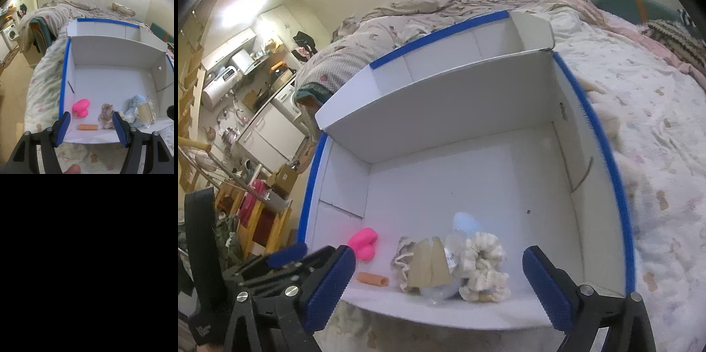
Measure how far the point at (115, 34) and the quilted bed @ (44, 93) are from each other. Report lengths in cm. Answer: 42.8
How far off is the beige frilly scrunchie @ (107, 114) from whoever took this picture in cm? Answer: 21.8
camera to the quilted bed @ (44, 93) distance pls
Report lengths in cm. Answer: 25.8
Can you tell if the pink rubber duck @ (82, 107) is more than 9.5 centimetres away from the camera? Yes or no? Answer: yes
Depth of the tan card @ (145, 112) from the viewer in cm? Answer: 14.4
